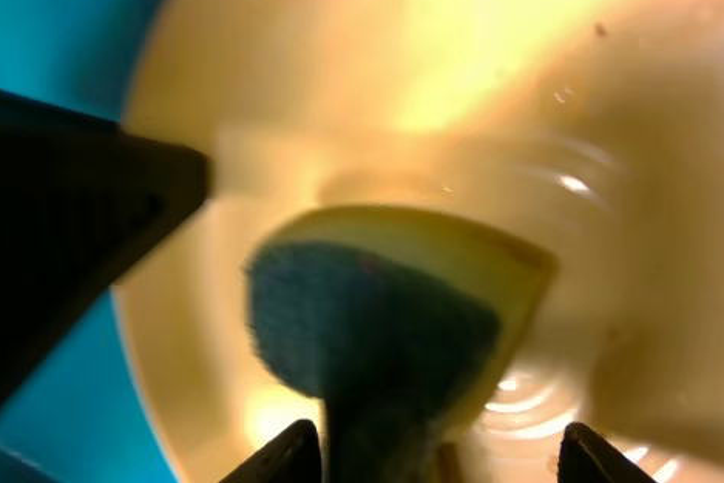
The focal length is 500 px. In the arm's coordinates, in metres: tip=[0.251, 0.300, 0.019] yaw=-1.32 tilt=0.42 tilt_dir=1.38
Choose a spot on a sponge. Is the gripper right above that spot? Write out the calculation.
Sponge: pixel (388, 312)
Spot straight below the gripper: (435, 448)
Error right in the image ≈ -0.011 m
Error up in the image ≈ 0.025 m
Image right, in the arm's axes = (cos(yaw), sin(yaw)) = (cos(-1.32), sin(-1.32)) = (0.248, -0.969)
Image up, in the arm's axes = (-sin(yaw), cos(yaw)) = (0.969, 0.248)
Move = error right · image right + error up · image up = -0.011 · (0.248, -0.969) + 0.025 · (0.969, 0.248) = (0.021, 0.017) m
Goal = tip + move = (0.251, 0.300) + (0.021, 0.017) = (0.272, 0.317) m
Length of the move = √(0.021² + 0.017²) = 0.027 m
Lined up (within 0.02 m)? 0.027 ≥ 0.02, so no
